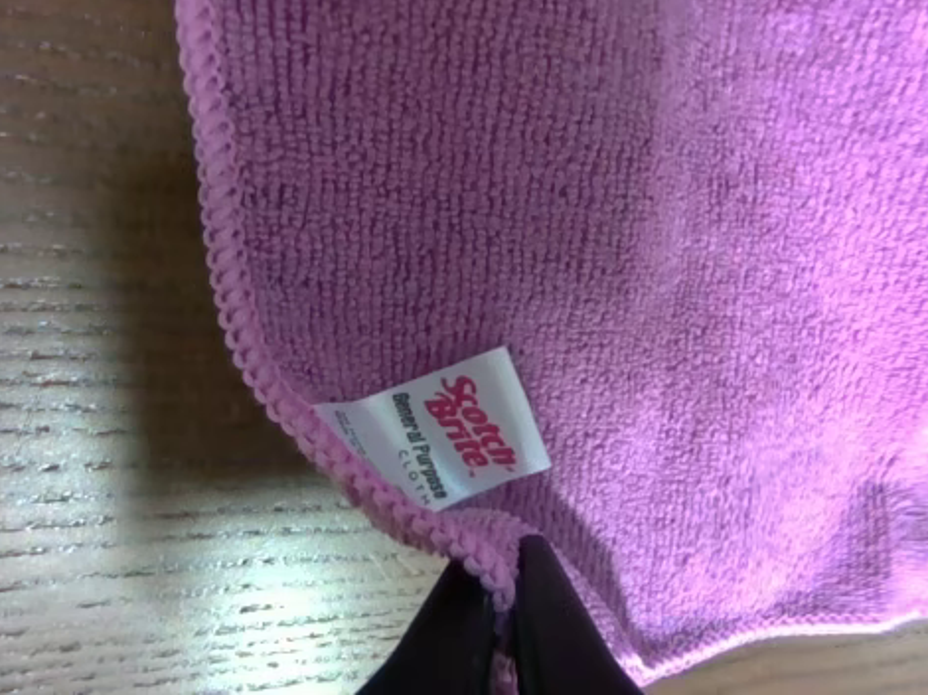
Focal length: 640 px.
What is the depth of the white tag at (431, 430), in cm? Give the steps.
Actual span ≈ 2.2 cm
Endpoints: (415, 379), (454, 503)
Span in pixels = √((454 − 415)² + (503 − 379)²) = 130 px
Depth = focal length × actual span / span in pixels = 640 × 2.2 / 130 = 10.8 cm
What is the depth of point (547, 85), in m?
0.099
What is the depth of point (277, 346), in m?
0.094
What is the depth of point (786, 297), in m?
0.125
